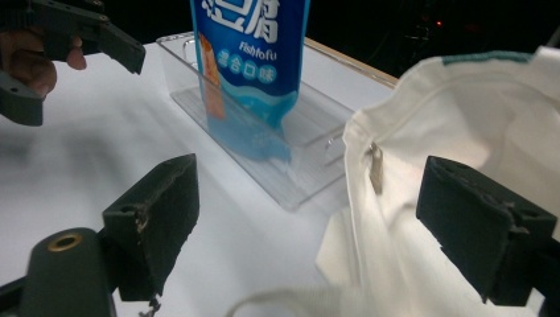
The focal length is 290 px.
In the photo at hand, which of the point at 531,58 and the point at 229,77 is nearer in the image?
the point at 531,58

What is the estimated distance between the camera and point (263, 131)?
0.231m

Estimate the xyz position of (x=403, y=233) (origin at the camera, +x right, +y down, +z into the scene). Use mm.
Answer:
(79, 48, 181)

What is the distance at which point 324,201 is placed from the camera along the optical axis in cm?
27.6

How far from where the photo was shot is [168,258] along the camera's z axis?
0.252ft

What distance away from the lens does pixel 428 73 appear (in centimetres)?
18.5

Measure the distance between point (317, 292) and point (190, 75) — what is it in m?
0.260

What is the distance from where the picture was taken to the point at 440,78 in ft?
0.617

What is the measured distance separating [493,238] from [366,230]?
3.90 inches

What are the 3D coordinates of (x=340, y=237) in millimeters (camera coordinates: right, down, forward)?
(46, 60, 220)

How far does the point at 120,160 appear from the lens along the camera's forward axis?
0.303m

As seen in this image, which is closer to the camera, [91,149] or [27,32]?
[27,32]

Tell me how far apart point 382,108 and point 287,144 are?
70mm

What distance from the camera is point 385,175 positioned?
197 mm

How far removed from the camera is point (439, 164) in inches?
3.41

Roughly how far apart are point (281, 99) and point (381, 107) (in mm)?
90

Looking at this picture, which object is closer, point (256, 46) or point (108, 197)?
point (256, 46)
